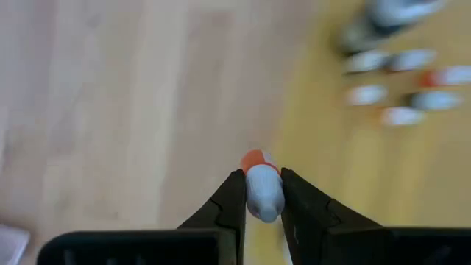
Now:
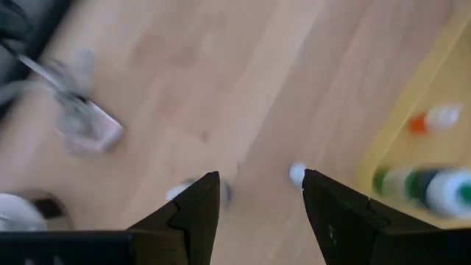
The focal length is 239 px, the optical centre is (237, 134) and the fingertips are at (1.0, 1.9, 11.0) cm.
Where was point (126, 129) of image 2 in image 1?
[35, 231]
